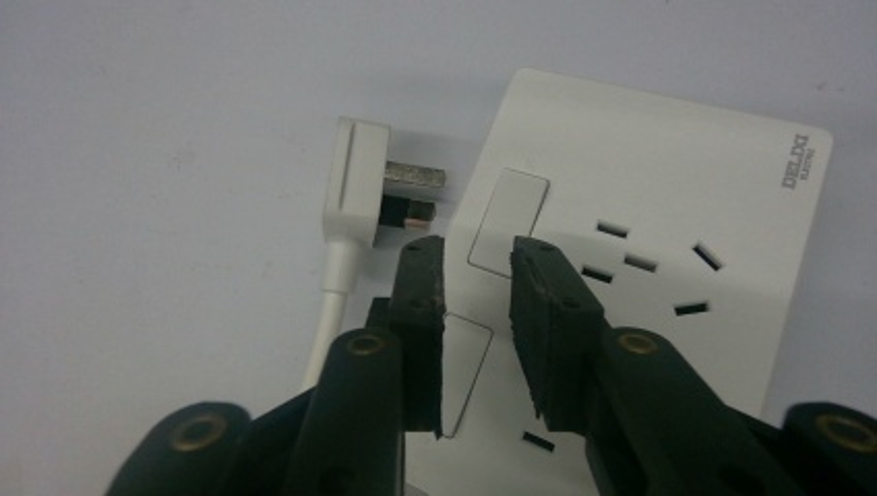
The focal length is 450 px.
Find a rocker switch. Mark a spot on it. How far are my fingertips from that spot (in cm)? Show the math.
Where the fingertips would meet: pixel (473, 282), depth ≈ 11.2 cm
Rocker switch: pixel (507, 218), depth ≈ 12.2 cm
Forward = object depth − fingertip depth = 12.2 − 11.2 = 1.0 cm
Right of the fingertips ≈ 1.0 cm
Down from the fingertips ≈ -1.7 cm
Distance = √(forward² + right² + down²) = √(1.0² + 1.0² + (-1.7)²) = 2.2 cm
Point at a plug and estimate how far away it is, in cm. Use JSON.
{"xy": [356, 191], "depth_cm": 12.7}
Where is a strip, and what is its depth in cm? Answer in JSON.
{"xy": [662, 187], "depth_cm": 11.5}
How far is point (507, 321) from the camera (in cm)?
11.6
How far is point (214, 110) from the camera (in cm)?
18.9
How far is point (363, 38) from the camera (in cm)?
18.0
